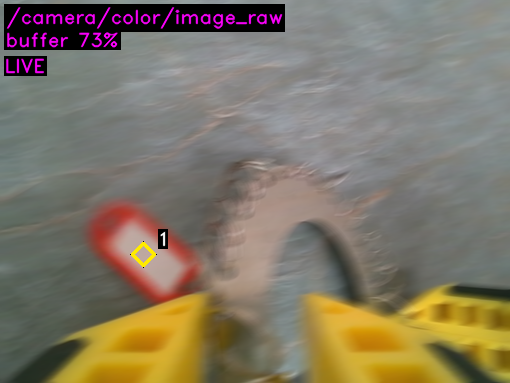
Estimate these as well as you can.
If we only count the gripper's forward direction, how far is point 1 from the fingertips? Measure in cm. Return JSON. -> {"estimate_cm": 2.7}
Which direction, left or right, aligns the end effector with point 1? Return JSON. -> {"estimate": "left"}
